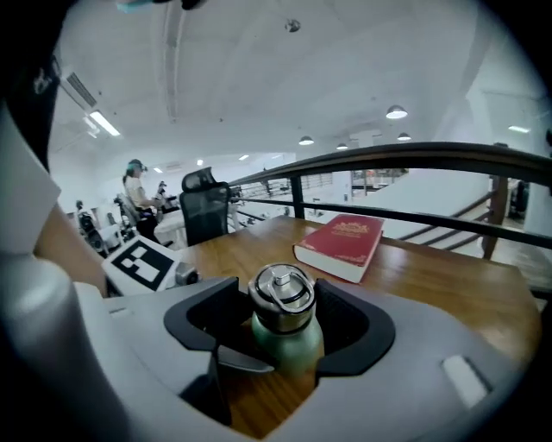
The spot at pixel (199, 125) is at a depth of 3.0m.
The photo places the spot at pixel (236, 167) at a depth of 5.1m.
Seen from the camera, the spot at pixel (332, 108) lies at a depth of 3.3m.
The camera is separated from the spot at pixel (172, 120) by 2.5m.
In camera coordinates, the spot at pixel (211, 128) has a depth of 3.3m.
